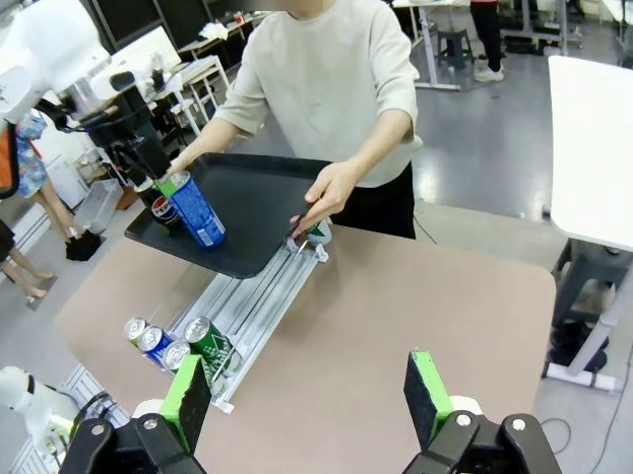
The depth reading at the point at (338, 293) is 700 mm.
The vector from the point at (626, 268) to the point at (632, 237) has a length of 646 mm.
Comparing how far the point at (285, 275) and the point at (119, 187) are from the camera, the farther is the point at (119, 187).
